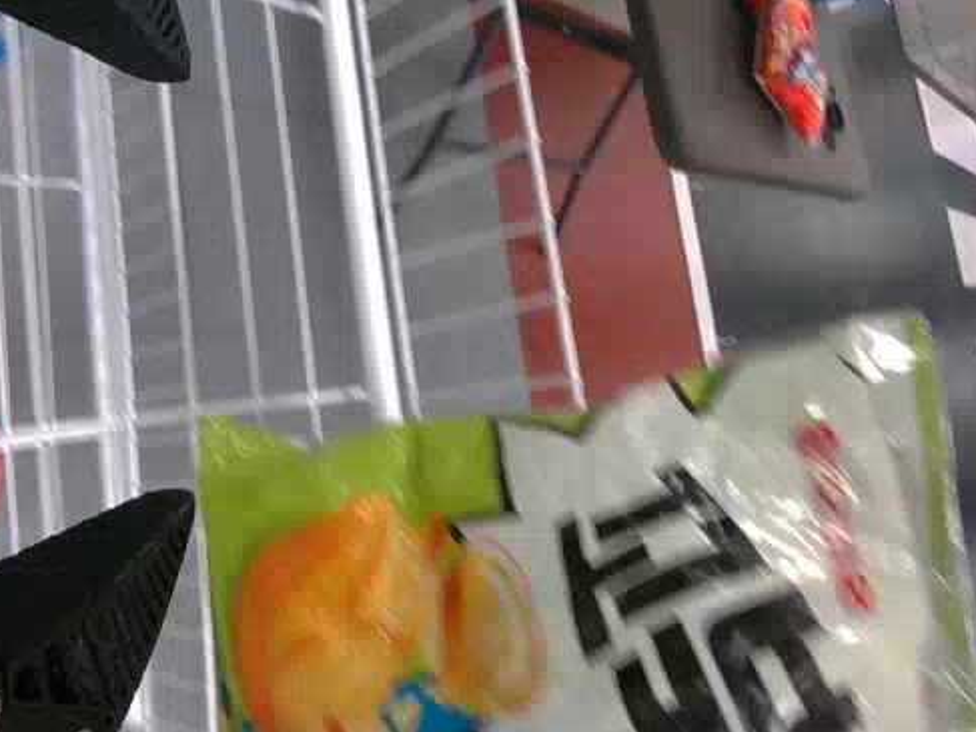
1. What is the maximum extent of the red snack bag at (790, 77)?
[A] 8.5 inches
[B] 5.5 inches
A
